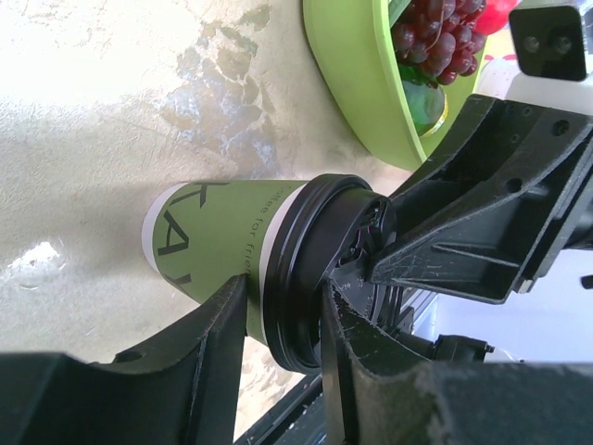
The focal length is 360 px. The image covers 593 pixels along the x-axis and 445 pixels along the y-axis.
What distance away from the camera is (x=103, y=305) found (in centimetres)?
18.8

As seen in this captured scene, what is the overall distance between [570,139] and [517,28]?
7.9cm

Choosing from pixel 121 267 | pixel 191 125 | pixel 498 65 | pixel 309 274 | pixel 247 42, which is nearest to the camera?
pixel 309 274

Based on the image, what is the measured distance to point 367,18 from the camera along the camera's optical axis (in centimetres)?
22.8

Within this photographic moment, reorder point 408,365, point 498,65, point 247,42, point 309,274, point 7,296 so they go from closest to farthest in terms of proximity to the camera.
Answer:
1. point 408,365
2. point 309,274
3. point 7,296
4. point 247,42
5. point 498,65

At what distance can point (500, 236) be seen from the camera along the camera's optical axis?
19.0cm

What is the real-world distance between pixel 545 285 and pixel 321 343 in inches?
29.26

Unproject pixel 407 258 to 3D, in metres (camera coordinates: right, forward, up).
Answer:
(0.051, 0.178, -0.016)

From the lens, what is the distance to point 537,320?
0.722m

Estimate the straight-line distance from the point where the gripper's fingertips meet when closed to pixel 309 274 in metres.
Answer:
0.022

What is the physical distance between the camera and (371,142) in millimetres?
360

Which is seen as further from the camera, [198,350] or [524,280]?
[524,280]

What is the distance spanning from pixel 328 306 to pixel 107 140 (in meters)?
0.139

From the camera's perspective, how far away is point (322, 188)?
0.141 m

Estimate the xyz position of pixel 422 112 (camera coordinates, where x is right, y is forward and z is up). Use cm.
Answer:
(12.4, 37.0, 11.6)

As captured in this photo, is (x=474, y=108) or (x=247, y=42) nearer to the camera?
(x=474, y=108)

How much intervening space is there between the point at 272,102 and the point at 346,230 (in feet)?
0.553

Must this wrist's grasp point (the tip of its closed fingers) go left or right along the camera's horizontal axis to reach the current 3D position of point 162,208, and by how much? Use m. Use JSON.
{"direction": "left", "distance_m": 0.066}

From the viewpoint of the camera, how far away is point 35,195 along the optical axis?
0.506 feet

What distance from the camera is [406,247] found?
0.571 ft

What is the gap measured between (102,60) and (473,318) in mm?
835

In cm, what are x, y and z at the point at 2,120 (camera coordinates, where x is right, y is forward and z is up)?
(-11.9, 14.1, 4.2)

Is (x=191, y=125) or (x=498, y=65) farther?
(x=498, y=65)

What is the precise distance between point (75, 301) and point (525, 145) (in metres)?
0.232

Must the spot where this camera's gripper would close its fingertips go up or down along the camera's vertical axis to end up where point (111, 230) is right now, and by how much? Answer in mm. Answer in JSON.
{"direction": "up", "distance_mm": 22}

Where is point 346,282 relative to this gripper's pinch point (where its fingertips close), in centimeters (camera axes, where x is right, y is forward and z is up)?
(2.7, 0.2, 0.1)

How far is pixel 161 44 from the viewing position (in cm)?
18.9
